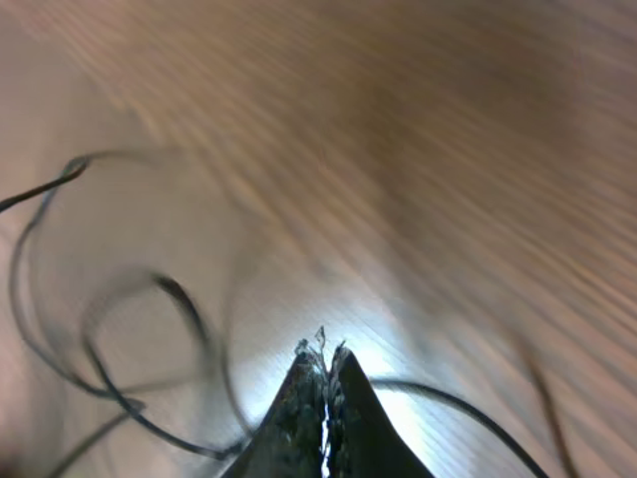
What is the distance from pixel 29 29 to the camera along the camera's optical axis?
44.6cm

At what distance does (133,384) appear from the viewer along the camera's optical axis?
344 mm

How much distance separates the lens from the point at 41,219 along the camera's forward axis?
415mm

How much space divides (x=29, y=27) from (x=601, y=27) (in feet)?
1.694

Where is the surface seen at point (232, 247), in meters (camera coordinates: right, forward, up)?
(-0.061, 0.305, -0.006)

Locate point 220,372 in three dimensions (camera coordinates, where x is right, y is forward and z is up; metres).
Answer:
(-0.069, 0.304, -0.094)

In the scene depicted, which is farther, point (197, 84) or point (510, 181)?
point (197, 84)

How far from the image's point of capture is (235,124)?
31.1 cm

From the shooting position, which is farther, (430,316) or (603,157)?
(430,316)

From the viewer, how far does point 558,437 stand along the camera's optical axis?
209mm

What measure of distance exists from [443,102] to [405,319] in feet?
0.408

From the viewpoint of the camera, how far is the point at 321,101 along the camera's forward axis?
0.280 m

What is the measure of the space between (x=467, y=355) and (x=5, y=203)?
1.550 feet

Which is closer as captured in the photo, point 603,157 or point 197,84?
point 603,157

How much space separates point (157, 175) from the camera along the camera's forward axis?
1.132 feet

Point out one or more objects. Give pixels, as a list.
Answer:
- black cable (465,404)

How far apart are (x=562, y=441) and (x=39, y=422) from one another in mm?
433

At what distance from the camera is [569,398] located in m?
0.207
